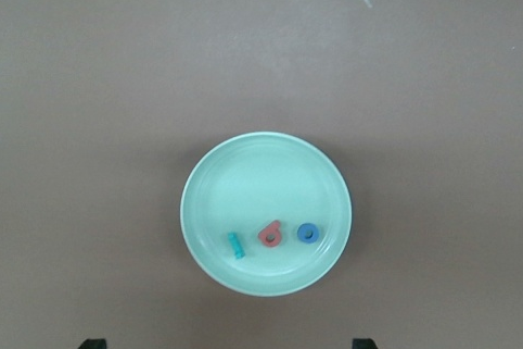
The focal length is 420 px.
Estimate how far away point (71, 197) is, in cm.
52.3
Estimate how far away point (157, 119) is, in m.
0.494
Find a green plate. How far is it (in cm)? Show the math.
Position in the image: (259, 178)
Edge pixels: (180, 213), (351, 213)
Span in the image = 351 − 180 = 171 px
True span ≈ 19.8 cm
Distance from the camera = focal length × true span ÷ span in the image = 420 × 19.8 ÷ 171 = 48.6 cm
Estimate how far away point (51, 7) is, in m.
0.470
